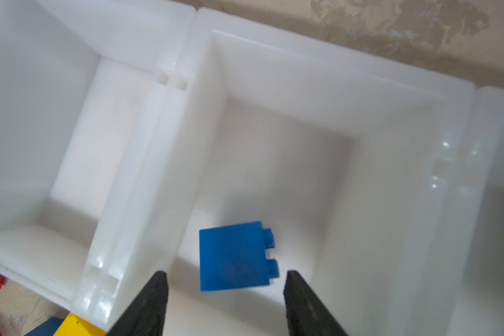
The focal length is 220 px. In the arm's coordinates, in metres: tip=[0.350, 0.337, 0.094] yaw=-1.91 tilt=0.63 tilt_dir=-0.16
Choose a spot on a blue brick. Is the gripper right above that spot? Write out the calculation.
Blue brick: at (233, 255)
Where the gripper would land: (231, 262)
Gap right in the picture ≈ 0.001 m
Gap up in the picture ≈ 0.003 m
Picture right, in the arm's axes = (cos(yaw), sin(yaw)) = (cos(-1.91), sin(-1.91)) = (-0.333, -0.943)
Picture up, in the arm's axes = (-sin(yaw), cos(yaw)) = (0.943, -0.333)
Move = gap right × picture right + gap up × picture up = 0.001 × (-0.333, -0.943) + 0.003 × (0.943, -0.333) = (0.002, -0.002) m
Goal = tip + move = (0.350, 0.337) + (0.002, -0.002) = (0.352, 0.335) m
Distance to move = √(0.002² + (-0.002)²) = 0.003 m
Lined up (within 0.02 m)? 0.003 < 0.02, so yes
